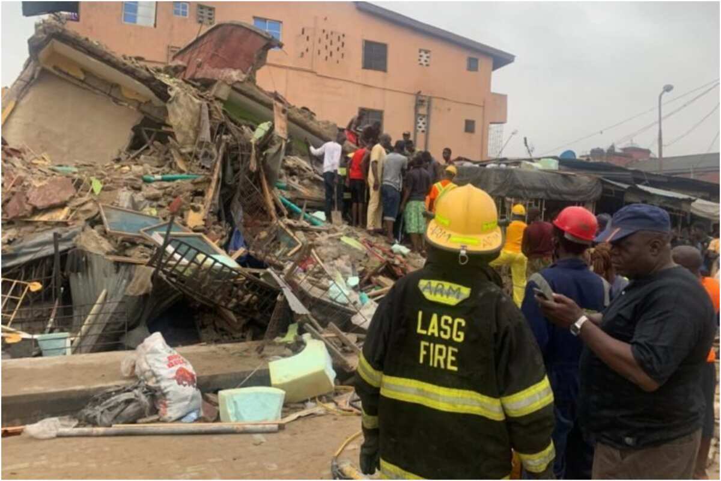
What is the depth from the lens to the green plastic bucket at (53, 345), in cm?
562.9
